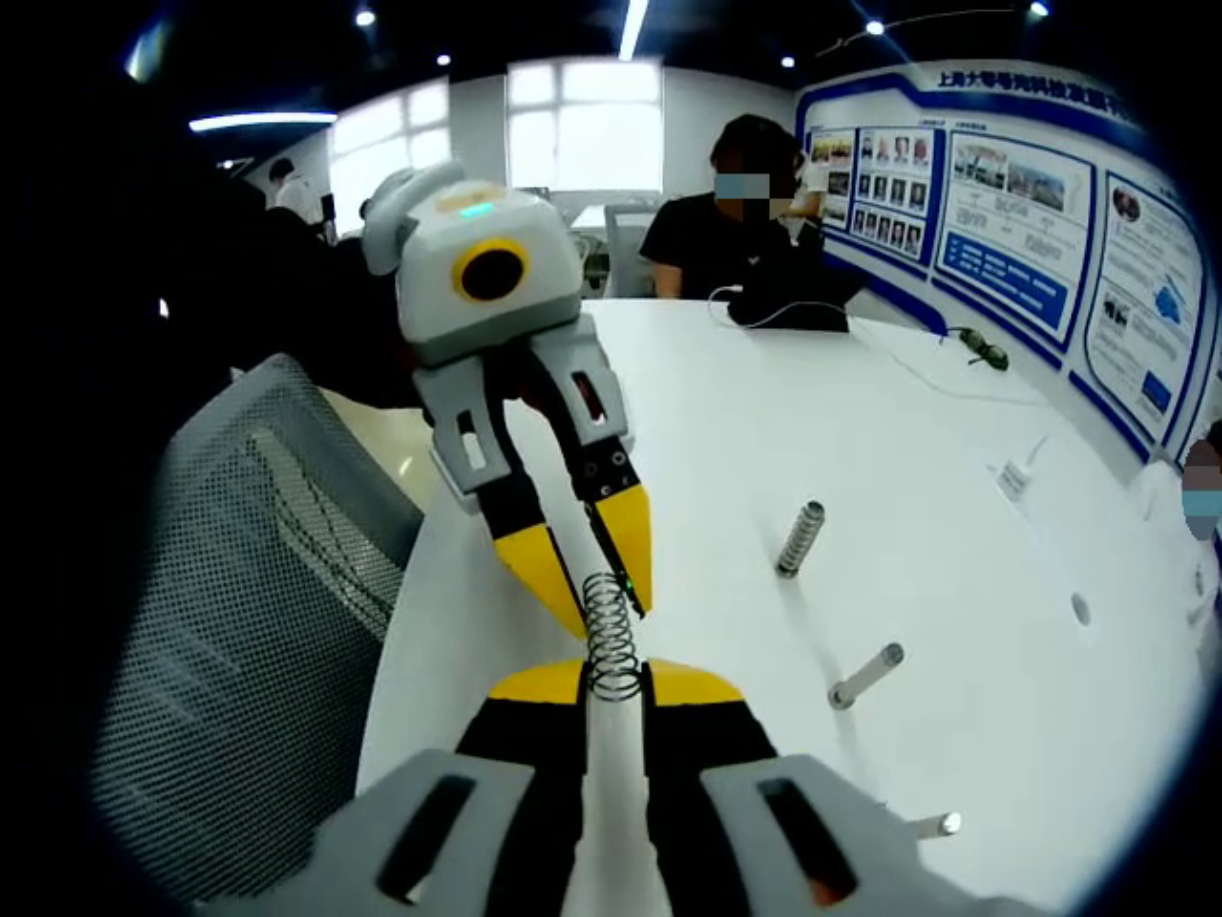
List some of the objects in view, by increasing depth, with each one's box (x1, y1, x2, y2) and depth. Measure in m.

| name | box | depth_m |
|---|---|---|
| metal rod | [829, 642, 905, 711] | 0.163 |
| black laptop | [727, 222, 861, 332] | 0.551 |
| gray mesh chair | [603, 203, 659, 298] | 1.156 |

